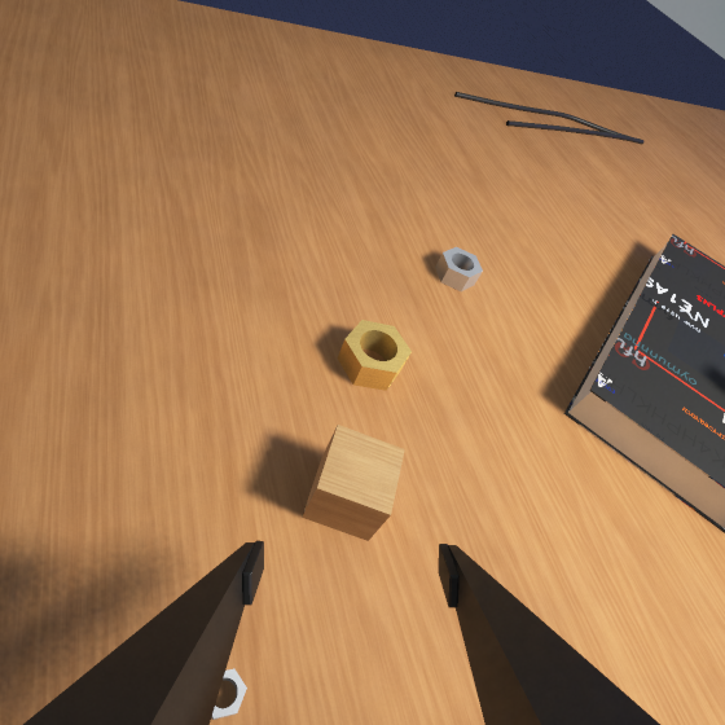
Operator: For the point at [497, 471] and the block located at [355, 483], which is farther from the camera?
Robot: point at [497, 471]
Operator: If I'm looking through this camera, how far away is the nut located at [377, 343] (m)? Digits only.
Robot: 0.28
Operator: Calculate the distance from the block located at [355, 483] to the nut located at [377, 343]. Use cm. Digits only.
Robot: 10
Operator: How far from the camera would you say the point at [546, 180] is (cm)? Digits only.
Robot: 48
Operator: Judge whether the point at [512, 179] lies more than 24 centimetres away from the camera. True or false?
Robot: true
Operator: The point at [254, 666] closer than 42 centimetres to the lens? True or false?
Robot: true
